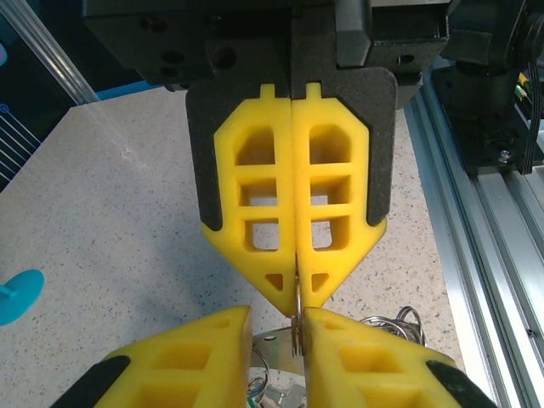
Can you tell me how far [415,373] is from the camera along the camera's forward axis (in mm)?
59

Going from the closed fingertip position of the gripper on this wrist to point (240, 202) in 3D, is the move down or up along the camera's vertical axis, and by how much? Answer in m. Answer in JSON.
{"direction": "up", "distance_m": 0.034}

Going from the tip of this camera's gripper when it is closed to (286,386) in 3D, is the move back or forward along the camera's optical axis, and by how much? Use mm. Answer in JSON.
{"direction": "forward", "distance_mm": 172}

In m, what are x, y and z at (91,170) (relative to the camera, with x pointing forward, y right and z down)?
(0.562, -0.309, -0.057)

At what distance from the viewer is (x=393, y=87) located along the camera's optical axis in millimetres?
79

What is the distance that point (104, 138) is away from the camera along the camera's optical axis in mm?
626

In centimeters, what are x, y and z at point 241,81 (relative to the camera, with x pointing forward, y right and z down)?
(8.0, -0.7, -3.0)

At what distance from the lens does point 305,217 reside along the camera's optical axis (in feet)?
0.29

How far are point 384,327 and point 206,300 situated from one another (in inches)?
6.86

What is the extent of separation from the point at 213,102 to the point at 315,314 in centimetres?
5.8

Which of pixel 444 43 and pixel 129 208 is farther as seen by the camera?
pixel 129 208

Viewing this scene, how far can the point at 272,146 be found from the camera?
0.09 metres

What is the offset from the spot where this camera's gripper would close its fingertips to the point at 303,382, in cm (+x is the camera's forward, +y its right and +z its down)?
(17.0, 2.4, 10.9)

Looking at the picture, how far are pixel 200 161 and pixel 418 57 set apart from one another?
80 millimetres

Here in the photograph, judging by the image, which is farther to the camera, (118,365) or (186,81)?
(186,81)

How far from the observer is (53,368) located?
0.34 metres

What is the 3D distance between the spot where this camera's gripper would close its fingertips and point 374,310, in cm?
21.7

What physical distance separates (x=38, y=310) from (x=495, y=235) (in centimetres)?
50.2

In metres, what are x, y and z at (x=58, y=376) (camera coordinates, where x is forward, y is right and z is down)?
(0.329, -0.215, 0.174)

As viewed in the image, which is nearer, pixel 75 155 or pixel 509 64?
pixel 509 64

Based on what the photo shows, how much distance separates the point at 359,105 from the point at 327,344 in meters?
0.06

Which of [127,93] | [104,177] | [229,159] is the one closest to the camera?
[229,159]

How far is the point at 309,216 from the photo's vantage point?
87 millimetres

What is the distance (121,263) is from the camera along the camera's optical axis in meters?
0.41

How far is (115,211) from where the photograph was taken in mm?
474

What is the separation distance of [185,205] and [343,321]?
38.3 cm

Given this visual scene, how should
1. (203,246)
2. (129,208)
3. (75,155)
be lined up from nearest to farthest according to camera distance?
1. (203,246)
2. (129,208)
3. (75,155)
